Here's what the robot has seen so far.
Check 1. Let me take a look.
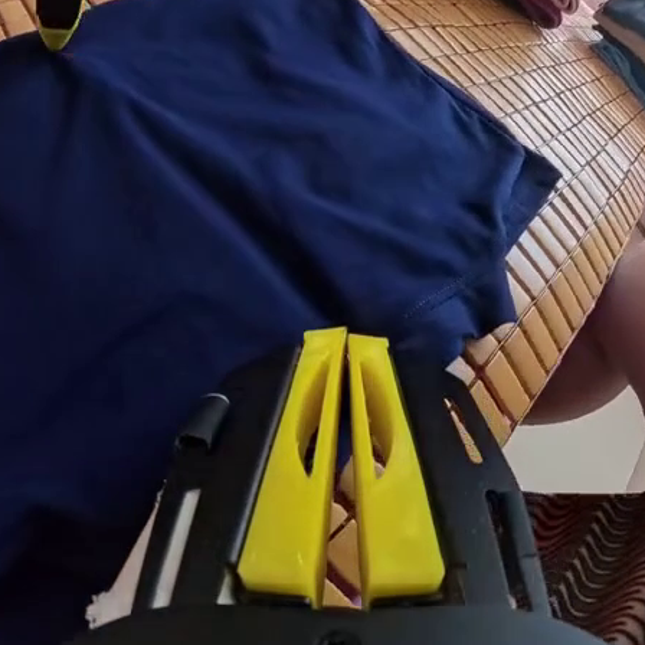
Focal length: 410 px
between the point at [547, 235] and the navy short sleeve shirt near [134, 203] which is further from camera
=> point at [547, 235]
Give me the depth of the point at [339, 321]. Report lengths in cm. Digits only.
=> 17.5
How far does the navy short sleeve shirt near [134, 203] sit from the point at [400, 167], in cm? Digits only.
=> 14.2
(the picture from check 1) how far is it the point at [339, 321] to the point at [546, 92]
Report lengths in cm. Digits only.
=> 36.5
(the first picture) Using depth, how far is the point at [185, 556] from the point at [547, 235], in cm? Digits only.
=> 27.7
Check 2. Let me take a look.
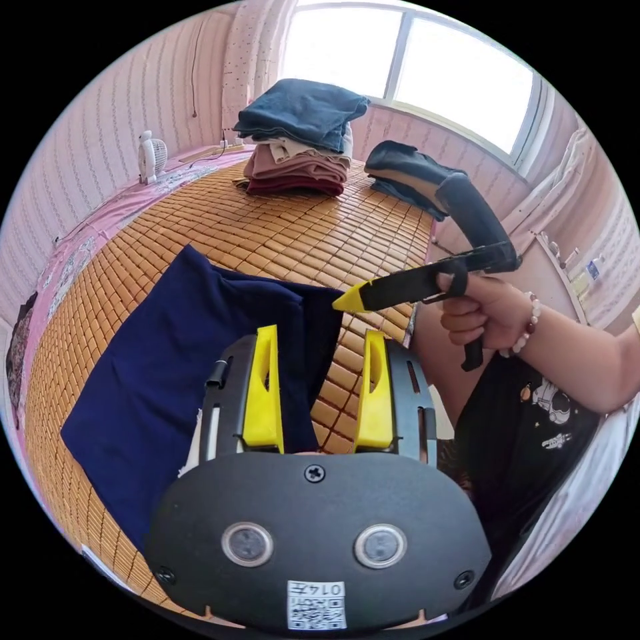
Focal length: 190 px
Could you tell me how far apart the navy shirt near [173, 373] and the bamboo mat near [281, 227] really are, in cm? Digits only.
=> 29.9
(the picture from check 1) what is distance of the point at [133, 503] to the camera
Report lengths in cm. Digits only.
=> 12.8
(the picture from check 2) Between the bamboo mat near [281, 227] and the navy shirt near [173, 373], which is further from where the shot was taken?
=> bamboo mat
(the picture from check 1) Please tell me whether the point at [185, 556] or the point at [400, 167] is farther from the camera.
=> point at [400, 167]
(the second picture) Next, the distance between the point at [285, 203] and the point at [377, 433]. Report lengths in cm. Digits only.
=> 46.0
